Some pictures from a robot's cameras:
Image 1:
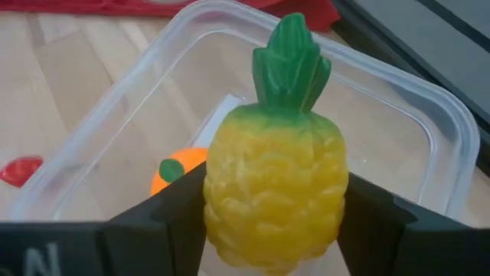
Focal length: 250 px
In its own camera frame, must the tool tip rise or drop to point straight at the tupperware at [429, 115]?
up
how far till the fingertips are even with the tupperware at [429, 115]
3.0 cm
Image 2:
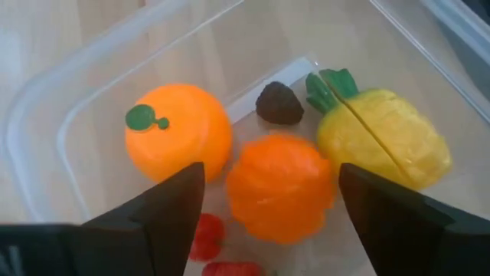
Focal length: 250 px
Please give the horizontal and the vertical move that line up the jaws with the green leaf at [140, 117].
5.7 cm to the left, 2.5 cm up
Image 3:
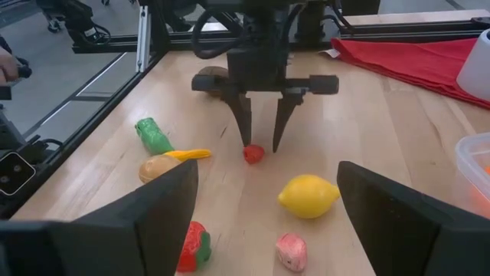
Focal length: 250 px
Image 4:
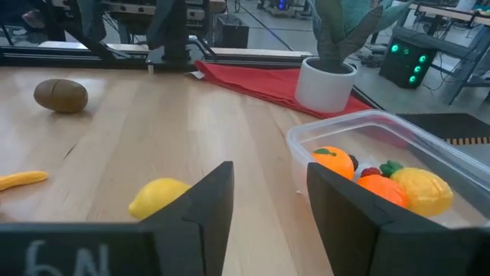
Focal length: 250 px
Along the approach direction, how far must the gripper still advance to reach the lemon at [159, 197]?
9.2 cm
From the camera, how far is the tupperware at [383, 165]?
30.6 cm
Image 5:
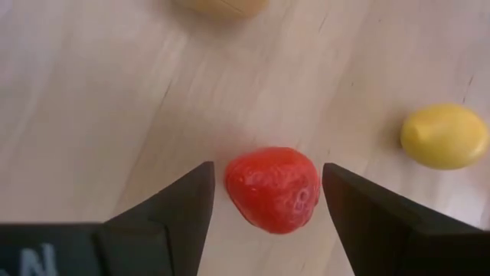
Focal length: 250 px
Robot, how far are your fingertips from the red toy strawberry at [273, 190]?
0.6 cm
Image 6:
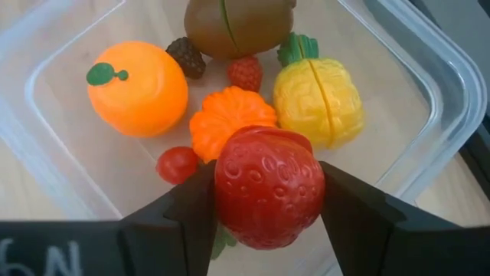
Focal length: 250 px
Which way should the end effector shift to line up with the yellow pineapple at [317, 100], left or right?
right
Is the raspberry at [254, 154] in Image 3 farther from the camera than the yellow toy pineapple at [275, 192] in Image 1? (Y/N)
Y
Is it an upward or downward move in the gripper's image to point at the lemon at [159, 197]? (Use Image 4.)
down
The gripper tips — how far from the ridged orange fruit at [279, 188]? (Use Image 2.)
0.7 cm
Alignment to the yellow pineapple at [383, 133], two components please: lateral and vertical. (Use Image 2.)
4.9 cm to the right, 1.9 cm up
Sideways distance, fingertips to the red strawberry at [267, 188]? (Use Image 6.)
0.3 cm to the left
